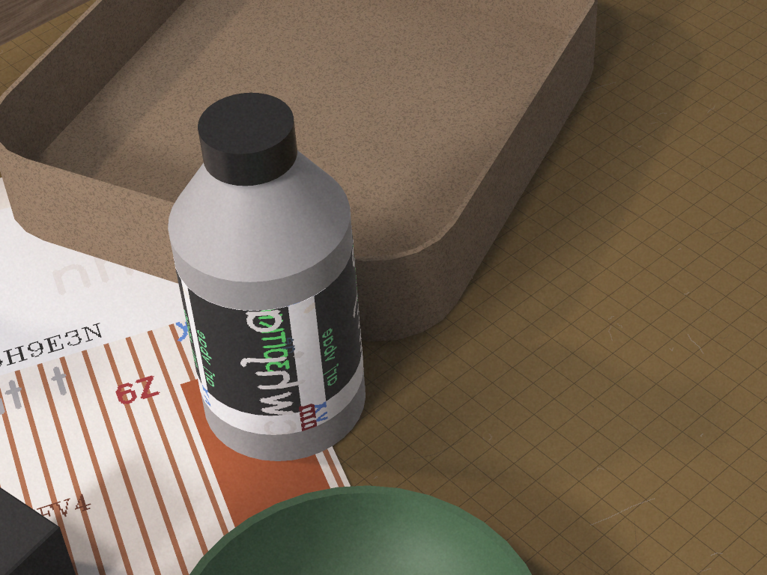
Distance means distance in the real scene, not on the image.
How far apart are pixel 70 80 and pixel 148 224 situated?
4.47 inches

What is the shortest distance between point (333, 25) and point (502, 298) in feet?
0.63

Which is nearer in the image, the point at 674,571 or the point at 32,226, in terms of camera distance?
the point at 674,571

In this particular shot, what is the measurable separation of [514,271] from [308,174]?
14.7 centimetres

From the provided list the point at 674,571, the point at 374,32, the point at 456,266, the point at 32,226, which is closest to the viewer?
the point at 674,571

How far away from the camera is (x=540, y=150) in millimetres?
649

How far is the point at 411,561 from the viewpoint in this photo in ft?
1.65

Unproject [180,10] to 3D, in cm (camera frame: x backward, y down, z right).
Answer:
(-74.1, -13.4, -9.8)

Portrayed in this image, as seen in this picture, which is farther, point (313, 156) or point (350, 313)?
point (313, 156)

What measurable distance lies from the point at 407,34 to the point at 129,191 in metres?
0.19

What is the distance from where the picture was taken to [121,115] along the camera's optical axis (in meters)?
0.69

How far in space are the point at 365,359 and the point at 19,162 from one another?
15.9 centimetres

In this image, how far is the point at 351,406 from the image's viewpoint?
0.55 meters

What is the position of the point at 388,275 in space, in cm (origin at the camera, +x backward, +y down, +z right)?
(-56.2, -0.4, 0.2)

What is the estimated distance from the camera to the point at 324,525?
504 mm

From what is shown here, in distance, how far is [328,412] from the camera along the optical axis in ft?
1.77

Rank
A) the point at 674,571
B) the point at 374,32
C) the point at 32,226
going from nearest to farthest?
the point at 674,571
the point at 32,226
the point at 374,32

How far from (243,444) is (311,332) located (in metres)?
0.06

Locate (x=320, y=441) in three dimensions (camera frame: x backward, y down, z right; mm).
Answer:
(-546, 55, -22)

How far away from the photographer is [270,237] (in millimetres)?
481

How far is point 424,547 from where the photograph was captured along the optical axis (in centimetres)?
50.1

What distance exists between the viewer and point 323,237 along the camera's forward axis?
489 mm
